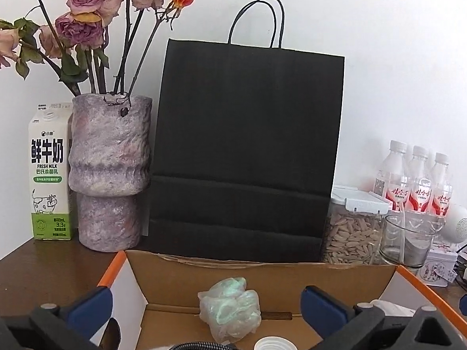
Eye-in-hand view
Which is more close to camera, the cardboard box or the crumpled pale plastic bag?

crumpled pale plastic bag

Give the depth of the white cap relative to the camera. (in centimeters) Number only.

24.8

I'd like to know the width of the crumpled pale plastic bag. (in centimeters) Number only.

5.7

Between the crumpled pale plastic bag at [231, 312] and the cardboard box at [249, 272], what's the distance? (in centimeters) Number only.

5.9

